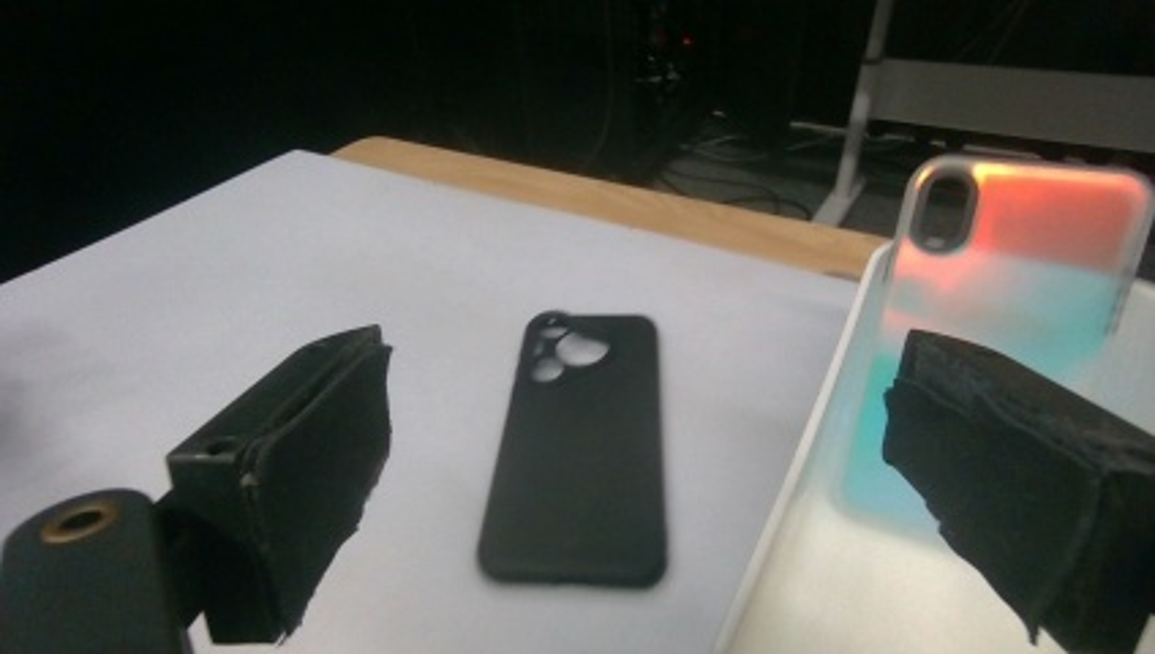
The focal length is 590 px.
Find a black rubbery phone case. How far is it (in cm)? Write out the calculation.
Position in the image: (578, 442)
Opposite edges: (501, 445), (659, 453)
Apparent span = √((659 - 501)² + (453 - 445)²) = 158 px
Actual span ≈ 7.4 cm
Distance from the camera = focal length · actual span / apparent span = 590 · 7.4 / 158 = 27.6 cm
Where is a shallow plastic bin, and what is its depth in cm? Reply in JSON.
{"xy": [802, 450], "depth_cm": 16.3}
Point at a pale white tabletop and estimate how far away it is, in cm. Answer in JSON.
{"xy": [273, 257], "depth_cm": 45.4}
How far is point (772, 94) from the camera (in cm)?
164.6
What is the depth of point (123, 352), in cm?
37.6
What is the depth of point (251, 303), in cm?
40.9
